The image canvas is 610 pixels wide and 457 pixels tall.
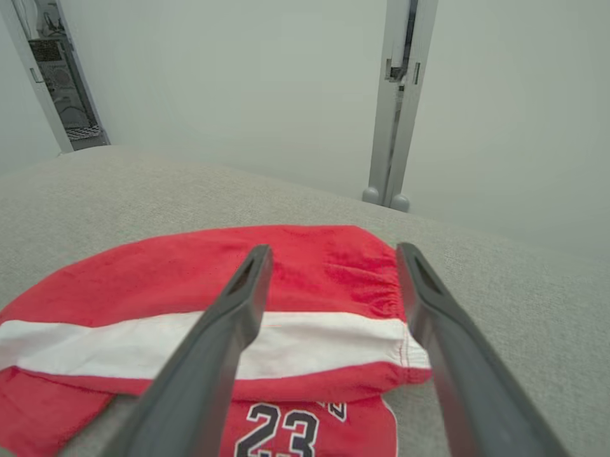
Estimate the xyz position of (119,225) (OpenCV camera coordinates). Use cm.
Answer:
(-20.7, -0.3, 35.8)

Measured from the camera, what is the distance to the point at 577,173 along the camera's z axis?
50.0cm

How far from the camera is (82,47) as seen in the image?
95.1 cm

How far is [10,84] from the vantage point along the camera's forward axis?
0.74 m

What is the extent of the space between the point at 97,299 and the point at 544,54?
64.1 cm

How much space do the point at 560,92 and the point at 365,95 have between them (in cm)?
32.4

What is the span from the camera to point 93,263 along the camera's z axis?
0.806 ft

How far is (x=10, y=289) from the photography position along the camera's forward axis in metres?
0.28

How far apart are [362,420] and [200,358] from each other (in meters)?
0.12

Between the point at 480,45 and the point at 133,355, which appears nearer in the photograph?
the point at 133,355

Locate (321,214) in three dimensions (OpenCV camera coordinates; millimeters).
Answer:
(20, -17, 380)

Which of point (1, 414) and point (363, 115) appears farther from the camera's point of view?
point (363, 115)

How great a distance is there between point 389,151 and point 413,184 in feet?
0.29

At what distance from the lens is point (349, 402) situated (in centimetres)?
15.6

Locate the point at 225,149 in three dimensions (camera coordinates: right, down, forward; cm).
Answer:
(-21.9, -22.0, 88.5)

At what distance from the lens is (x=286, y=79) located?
68.4 centimetres

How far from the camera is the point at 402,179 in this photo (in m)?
0.67

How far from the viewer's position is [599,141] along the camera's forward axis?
0.46 meters

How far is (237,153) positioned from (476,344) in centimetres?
86.4

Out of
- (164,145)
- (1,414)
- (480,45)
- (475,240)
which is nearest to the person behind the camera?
(1,414)

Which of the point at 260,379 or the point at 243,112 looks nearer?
the point at 260,379

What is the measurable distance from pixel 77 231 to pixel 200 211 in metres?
0.13

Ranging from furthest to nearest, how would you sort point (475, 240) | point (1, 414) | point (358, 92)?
point (358, 92) > point (475, 240) > point (1, 414)
